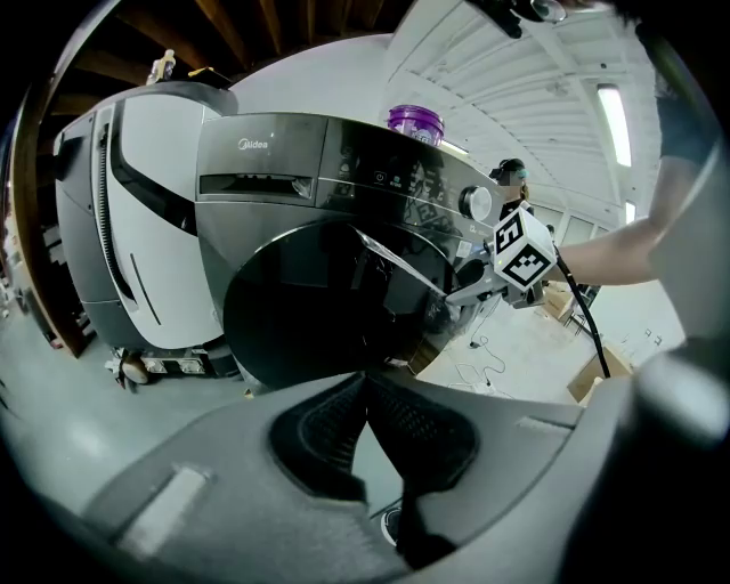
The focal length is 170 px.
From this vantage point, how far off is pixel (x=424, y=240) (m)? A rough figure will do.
Approximately 0.26 meters.

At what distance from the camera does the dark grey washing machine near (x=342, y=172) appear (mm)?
Looks like 211 millimeters.

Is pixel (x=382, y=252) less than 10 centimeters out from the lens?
nope

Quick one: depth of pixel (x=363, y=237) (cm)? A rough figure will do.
It's about 23 centimeters away.

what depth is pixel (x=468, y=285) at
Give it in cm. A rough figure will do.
Maybe 27 centimeters.

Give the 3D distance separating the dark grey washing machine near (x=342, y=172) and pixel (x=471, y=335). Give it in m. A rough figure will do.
About 2.00 meters.

